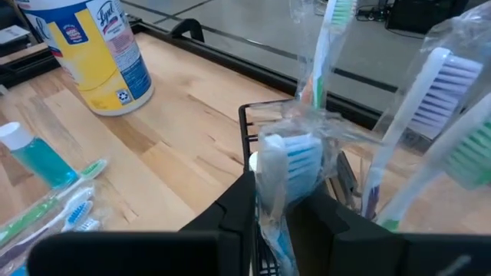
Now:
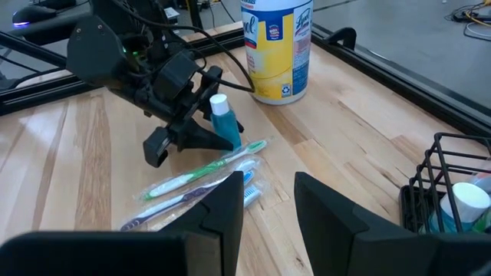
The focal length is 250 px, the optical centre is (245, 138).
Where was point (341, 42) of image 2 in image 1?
[188, 35]
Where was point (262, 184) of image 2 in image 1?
[103, 211]
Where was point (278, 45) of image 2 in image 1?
[87, 48]
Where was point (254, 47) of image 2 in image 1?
[60, 55]
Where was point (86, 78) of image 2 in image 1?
moved
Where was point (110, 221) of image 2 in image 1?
out of view
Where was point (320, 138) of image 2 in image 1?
[169, 138]
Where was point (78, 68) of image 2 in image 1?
moved
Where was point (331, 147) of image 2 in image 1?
[181, 145]
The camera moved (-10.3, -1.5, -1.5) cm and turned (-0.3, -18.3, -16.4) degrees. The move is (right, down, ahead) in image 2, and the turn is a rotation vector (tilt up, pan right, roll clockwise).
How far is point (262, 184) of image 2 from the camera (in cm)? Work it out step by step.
Same point in image 1: (103, 211)
Lens distortion: small
With the camera's turn undone = (103, 211) rotated by (0.3, 18.3, 16.4) degrees = (182, 174)
Parallax in x = 182 - 262 = -80 px
Pixels from centre = 182 - 245 = -63 px
Depth = (focal length * move right - pixels from centre * move ahead) / parallax = (250 * (-10.3) - (-63) * (-1.5)) / (-80) = (-2575 - 94.5) / (-80) = -2669.5 / (-80) = 33.4 cm
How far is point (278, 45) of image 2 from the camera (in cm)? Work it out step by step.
Same point in image 1: (87, 48)
Lens distortion: small
With the camera's turn undone = (87, 48) rotated by (0.3, 18.3, 16.4) degrees = (208, 31)
Parallax in x = 208 - 278 = -70 px
Pixels from centre = 208 - 245 = -37 px
Depth = (focal length * move right - pixels from centre * move ahead) / parallax = (250 * (-10.3) - (-37) * (-1.5)) / (-70) = (-2575 - 55.5) / (-70) = -2630.5 / (-70) = 37.6 cm
